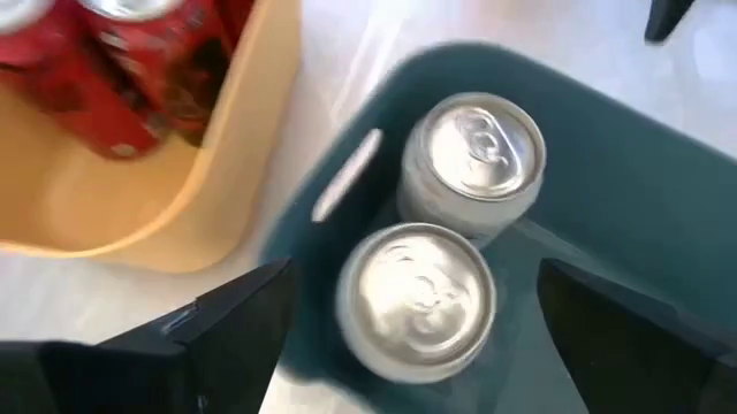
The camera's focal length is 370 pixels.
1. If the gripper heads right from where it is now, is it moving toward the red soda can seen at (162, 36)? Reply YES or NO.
NO
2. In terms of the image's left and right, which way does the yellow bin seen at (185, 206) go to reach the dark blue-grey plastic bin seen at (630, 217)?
Right
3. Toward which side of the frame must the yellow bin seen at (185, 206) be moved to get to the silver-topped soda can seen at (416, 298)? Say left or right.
Right
